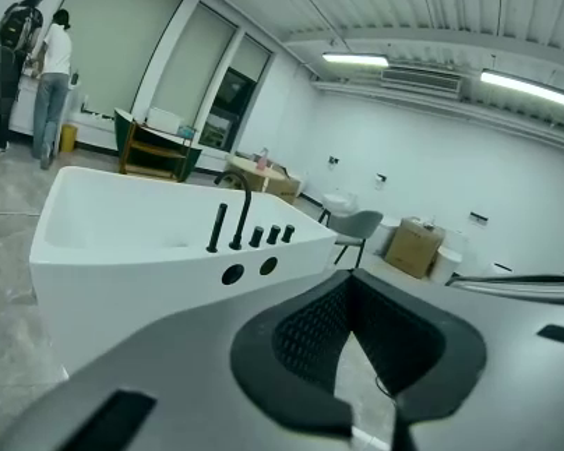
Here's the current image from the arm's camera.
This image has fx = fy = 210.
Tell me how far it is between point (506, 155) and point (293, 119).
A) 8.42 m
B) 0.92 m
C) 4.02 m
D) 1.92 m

C

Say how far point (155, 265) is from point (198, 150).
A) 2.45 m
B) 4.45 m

A

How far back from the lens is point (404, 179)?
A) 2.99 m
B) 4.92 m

A

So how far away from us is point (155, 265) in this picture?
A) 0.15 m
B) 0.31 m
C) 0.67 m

C

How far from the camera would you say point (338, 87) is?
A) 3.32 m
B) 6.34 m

A

